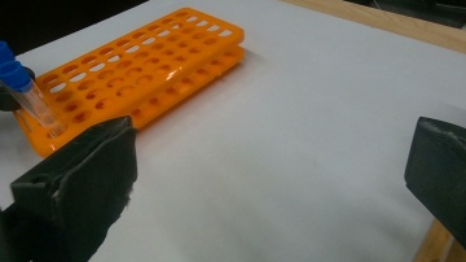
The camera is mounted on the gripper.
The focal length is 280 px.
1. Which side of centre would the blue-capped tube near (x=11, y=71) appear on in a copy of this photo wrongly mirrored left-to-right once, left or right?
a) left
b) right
b) right
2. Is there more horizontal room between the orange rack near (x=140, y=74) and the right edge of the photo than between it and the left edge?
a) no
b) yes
b) yes
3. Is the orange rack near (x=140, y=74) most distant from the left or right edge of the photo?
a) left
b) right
b) right
